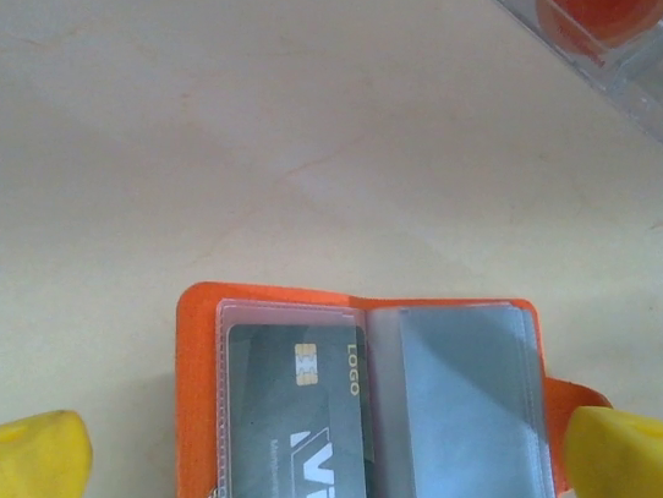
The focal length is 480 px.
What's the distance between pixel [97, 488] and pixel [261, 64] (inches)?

roughly 6.0 in

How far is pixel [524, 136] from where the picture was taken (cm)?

roughly 21.0 cm

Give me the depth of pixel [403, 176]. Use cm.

roughly 18.8 cm

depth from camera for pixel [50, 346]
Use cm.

roughly 13.9 cm

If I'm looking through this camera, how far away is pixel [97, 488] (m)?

roughly 0.135 m

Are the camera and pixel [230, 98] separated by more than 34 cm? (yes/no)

no

